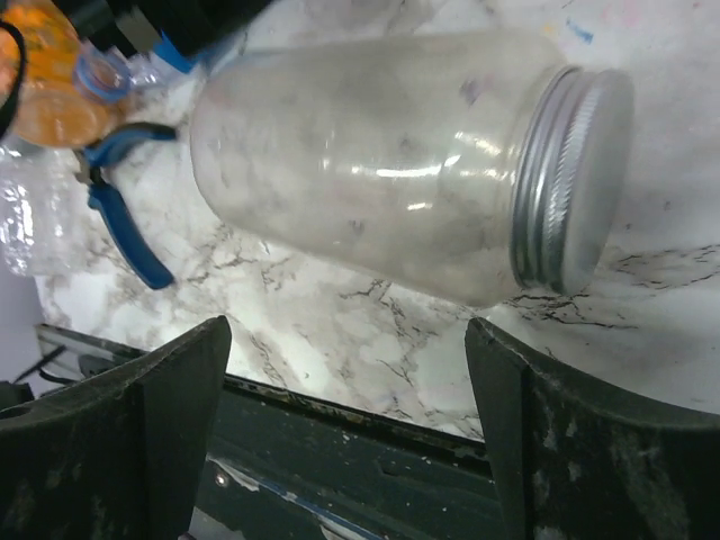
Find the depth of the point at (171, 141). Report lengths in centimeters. 29.3 cm
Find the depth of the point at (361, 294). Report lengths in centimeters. 21.1 cm
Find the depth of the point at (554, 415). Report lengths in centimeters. 8.2 cm
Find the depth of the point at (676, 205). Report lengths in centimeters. 12.4 cm
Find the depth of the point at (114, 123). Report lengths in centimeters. 32.3 cm
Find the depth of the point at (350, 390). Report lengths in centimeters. 23.0 cm
